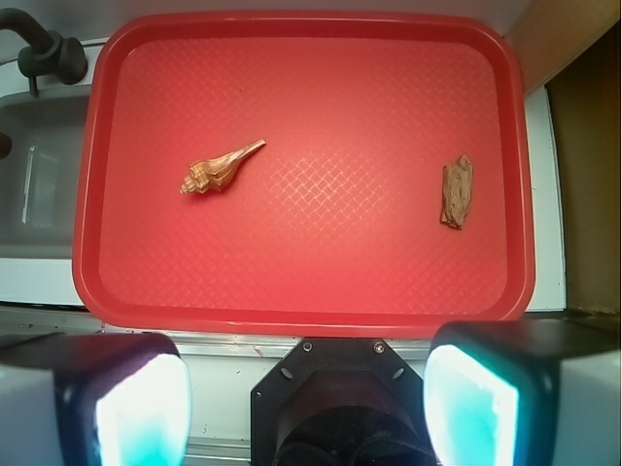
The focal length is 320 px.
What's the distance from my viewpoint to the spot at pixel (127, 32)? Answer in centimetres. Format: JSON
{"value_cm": 31.0}
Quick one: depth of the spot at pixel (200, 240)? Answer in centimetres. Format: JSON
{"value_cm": 30.1}
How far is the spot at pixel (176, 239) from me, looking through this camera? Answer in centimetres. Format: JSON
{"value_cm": 30.1}
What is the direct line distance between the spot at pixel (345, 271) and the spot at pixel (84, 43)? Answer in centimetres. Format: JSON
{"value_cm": 37.4}
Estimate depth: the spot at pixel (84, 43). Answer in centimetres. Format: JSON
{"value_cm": 32.8}
